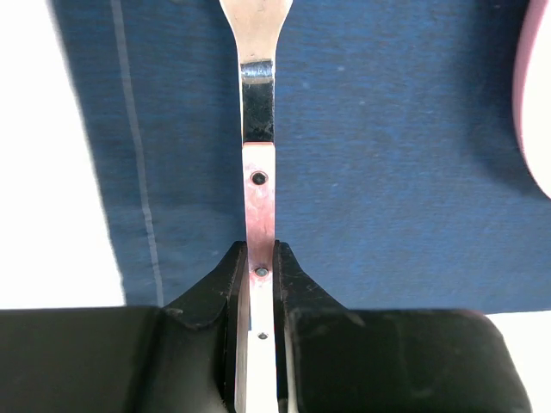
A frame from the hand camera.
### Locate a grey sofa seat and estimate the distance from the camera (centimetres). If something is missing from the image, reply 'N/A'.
N/A

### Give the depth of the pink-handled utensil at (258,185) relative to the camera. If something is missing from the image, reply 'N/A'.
roughly 12.3 cm

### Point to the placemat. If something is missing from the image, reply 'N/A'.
(386,173)

